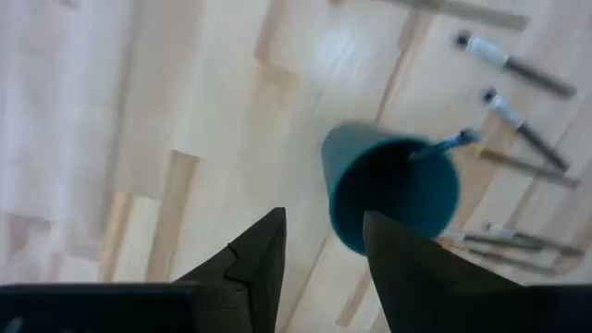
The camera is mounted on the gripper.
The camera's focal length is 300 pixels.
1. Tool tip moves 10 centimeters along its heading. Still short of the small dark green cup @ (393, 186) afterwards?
yes
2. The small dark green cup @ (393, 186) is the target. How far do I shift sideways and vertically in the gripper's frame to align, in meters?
The gripper should go 0.068 meters to the right and 0.043 meters down.
